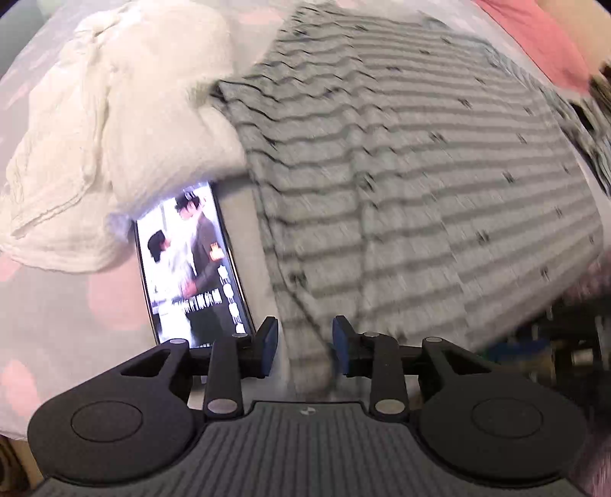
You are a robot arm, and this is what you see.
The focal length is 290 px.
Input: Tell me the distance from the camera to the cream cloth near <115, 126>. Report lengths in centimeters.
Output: 20.0 cm
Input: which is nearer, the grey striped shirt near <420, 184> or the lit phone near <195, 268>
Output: the lit phone
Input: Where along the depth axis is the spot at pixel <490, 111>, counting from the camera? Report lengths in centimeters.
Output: 31.3 cm
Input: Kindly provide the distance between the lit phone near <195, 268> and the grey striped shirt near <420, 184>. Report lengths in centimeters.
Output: 21.1 cm
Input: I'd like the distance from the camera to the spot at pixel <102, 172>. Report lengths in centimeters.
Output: 19.7 cm
